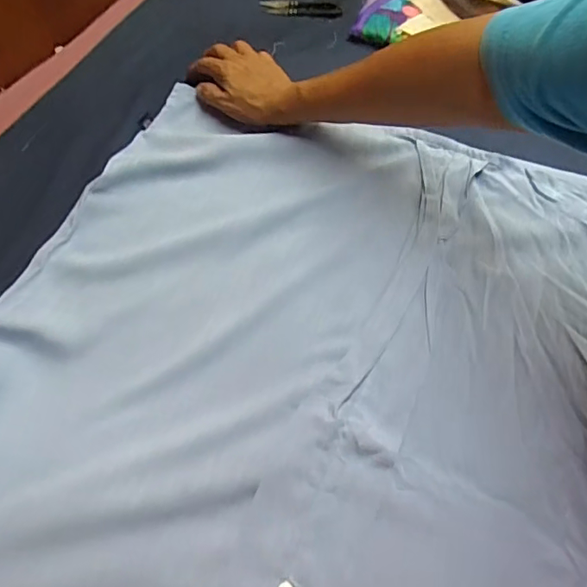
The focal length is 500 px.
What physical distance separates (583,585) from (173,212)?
426mm

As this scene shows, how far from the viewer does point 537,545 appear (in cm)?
33.4

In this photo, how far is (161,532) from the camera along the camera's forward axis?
338mm

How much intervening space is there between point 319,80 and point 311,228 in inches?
5.32

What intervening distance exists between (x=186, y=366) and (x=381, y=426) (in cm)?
15.8

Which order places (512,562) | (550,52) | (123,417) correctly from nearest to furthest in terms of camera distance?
(550,52) < (512,562) < (123,417)

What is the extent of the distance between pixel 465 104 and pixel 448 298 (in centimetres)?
15.8

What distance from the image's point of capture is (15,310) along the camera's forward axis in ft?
1.362

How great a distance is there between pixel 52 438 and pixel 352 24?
0.545m

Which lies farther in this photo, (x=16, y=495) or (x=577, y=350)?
(x=577, y=350)

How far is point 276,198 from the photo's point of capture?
466mm

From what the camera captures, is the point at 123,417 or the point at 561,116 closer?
the point at 561,116

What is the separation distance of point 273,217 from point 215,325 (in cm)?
11.5

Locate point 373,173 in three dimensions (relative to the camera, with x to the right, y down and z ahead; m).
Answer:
(0.079, -0.120, 0.485)

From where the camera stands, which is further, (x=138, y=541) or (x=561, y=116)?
(x=138, y=541)

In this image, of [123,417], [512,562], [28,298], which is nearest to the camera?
[512,562]

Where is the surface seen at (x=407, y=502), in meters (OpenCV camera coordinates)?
(0.079, 0.144, 0.349)

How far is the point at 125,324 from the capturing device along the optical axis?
42.1 cm

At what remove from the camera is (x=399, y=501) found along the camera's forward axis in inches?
13.77

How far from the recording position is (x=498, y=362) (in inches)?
15.81

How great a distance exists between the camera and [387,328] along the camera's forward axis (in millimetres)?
411

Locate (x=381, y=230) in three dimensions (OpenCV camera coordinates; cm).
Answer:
(8.1, -5.8, 45.3)

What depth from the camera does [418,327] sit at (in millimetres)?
413
